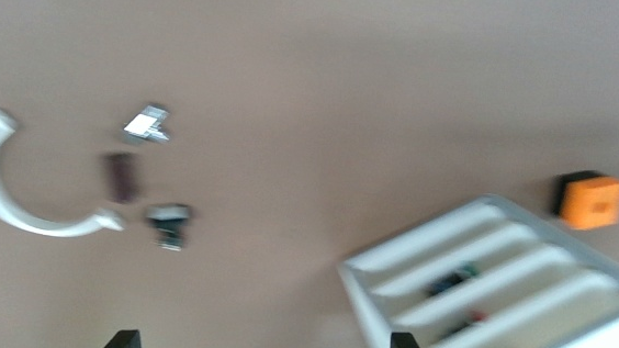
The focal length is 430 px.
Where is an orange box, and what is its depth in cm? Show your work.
Position in the image: (592, 197)
Endpoints: (587, 228), (596, 171)
Apparent size = sqrt((596 - 587)^2 + (228 - 171)^2) = 58 px
Real size ≈ 10.3 cm
Distance from the camera = focal length * real size / apparent size = 430 * 10.3 / 58 = 76.4 cm
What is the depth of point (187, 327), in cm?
69.0
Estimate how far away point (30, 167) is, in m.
0.526
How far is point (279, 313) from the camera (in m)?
0.724
